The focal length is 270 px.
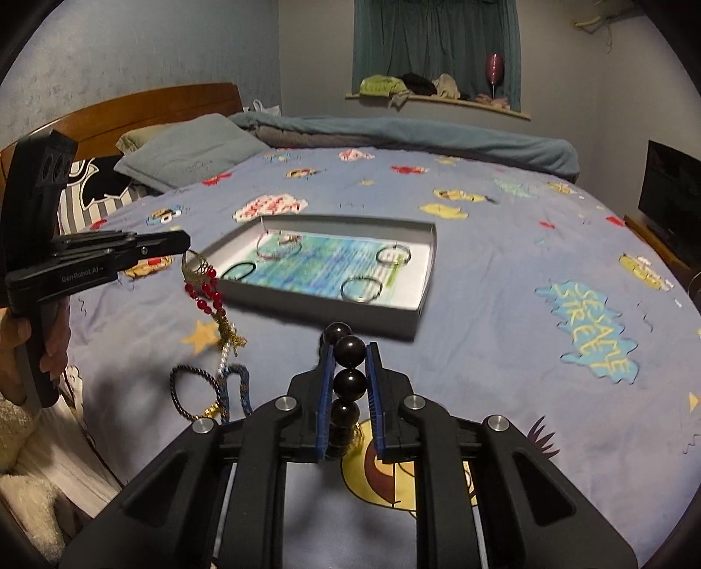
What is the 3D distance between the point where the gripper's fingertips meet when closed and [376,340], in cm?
10.5

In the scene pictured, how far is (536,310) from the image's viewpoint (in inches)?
9.65

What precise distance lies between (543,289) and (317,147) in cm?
120.9

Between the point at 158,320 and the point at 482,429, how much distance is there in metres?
0.34

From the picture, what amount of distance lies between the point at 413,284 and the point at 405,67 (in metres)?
2.90

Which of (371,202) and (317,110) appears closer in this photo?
(371,202)

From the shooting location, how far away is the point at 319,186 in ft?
2.18

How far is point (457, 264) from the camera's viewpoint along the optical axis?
1.069 feet

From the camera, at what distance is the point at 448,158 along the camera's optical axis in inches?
39.61

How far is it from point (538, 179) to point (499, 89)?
1989 mm

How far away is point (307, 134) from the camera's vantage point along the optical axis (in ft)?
3.90

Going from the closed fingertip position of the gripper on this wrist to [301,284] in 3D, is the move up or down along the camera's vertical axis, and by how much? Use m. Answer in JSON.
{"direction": "up", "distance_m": 0.039}

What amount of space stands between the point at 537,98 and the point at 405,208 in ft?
7.30

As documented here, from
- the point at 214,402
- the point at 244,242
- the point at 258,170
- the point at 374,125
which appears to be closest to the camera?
the point at 214,402

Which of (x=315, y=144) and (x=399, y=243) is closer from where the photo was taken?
(x=399, y=243)

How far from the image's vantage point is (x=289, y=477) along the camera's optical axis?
0.495ft

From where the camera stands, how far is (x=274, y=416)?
0.218ft

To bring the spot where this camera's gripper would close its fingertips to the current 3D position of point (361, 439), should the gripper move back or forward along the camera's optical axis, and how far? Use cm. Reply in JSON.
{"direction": "forward", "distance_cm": 3.8}

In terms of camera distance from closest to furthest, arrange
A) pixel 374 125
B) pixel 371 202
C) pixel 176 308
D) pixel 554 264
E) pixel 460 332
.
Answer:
pixel 460 332, pixel 176 308, pixel 554 264, pixel 371 202, pixel 374 125

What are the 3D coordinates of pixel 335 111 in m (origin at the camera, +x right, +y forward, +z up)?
(-0.105, 2.079, 1.598)

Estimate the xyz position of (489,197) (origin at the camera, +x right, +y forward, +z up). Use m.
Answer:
(0.348, 0.567, 0.219)

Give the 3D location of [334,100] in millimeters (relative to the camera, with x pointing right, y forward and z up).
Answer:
(-112, 2012, 1691)

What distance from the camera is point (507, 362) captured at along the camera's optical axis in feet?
0.65

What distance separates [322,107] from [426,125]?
4.874ft

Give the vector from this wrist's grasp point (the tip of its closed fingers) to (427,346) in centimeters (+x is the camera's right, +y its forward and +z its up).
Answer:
(6.8, 9.2, -1.4)

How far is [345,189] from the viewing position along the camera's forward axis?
627 millimetres

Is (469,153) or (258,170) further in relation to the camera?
(469,153)
